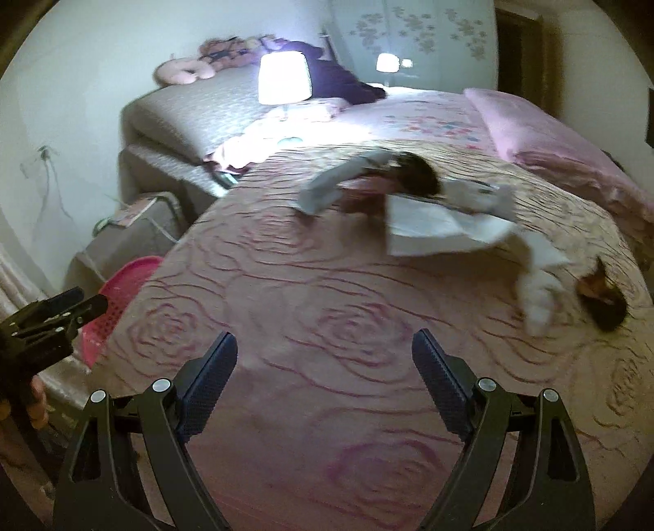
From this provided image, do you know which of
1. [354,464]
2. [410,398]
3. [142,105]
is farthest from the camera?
[142,105]

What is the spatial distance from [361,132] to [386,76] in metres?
2.787

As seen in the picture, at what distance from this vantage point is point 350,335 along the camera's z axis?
15.4 centimetres

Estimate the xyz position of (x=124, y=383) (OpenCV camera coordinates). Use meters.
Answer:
(-0.158, 0.090, 0.136)

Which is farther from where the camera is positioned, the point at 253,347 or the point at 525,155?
the point at 525,155

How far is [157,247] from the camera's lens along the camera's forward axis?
821mm

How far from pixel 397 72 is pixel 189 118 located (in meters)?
3.035

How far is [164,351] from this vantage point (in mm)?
156

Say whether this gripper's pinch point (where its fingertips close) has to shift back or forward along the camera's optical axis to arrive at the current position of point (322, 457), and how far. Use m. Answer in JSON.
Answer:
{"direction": "back", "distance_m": 0.024}

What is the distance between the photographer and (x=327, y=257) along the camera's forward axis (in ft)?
0.663

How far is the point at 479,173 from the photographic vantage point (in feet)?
0.916

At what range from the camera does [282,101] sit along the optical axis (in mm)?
688

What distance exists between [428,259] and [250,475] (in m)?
0.194

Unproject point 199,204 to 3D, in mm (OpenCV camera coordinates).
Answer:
(-497, -254, 888)

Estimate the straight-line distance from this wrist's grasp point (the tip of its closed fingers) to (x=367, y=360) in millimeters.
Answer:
32

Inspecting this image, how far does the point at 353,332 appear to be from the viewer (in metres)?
0.155

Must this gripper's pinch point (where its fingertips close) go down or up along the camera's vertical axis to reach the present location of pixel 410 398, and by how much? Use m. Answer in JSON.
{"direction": "down", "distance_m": 0.036}

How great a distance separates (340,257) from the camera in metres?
0.200

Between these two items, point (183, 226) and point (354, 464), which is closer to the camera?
point (354, 464)

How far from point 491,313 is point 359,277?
0.102 m

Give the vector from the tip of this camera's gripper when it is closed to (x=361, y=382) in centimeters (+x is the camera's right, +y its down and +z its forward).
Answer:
(1.9, 2.8, 0.3)

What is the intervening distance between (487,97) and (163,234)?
71.43 inches

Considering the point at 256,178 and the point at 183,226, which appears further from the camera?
the point at 183,226

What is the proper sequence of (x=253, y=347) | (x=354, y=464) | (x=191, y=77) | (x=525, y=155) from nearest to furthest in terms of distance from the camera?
(x=354, y=464) → (x=253, y=347) → (x=525, y=155) → (x=191, y=77)

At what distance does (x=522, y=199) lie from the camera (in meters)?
0.233

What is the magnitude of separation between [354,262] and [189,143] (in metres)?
0.979

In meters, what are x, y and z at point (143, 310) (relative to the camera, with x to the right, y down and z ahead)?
(-0.164, 0.037, 0.184)
